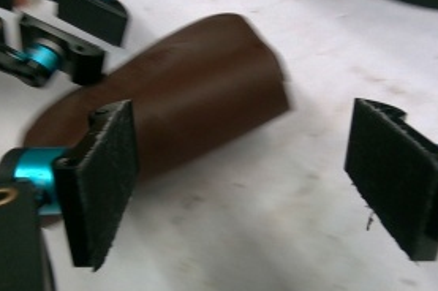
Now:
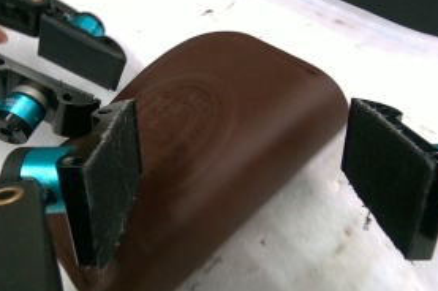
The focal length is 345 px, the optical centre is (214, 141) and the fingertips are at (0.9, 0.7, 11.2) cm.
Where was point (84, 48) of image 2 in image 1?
[93, 8]
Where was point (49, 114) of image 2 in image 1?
[65, 63]
